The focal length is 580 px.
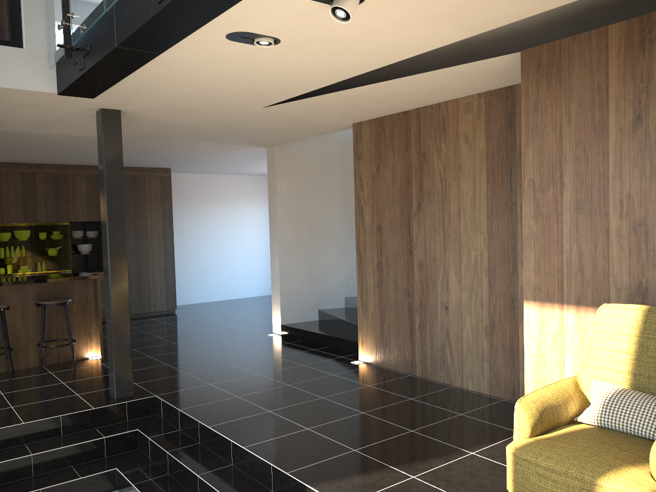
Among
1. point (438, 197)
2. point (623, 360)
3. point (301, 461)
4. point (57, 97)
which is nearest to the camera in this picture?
point (623, 360)

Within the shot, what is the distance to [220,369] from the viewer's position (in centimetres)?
642

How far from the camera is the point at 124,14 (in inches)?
131

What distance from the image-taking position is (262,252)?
13.0m

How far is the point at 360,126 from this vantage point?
6430 millimetres

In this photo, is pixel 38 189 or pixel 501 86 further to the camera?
pixel 38 189

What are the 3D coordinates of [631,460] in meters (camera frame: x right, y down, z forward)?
(1.33, 0.94, 2.54)

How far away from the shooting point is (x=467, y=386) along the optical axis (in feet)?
17.7

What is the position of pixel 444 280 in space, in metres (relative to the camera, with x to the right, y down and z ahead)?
(1.12, 0.33, 5.56)

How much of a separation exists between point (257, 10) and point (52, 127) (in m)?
4.10

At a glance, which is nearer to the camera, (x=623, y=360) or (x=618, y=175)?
(x=623, y=360)

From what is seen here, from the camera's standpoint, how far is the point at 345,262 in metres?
8.67

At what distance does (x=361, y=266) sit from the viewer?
652 cm

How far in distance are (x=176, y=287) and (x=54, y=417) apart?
6.93 metres

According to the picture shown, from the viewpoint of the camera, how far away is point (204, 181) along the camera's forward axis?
12.1 metres

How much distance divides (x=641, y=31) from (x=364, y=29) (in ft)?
5.06

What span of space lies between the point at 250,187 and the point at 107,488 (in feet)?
28.8

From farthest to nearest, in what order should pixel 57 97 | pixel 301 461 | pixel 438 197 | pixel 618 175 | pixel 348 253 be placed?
pixel 348 253 → pixel 438 197 → pixel 57 97 → pixel 301 461 → pixel 618 175

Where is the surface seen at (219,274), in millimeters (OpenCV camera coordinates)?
(-2322, 616, 12386)

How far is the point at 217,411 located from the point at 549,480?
3.12m

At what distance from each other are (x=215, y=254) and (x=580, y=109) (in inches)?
380

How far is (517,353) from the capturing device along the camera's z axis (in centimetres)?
495

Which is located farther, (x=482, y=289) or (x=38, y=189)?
(x=38, y=189)
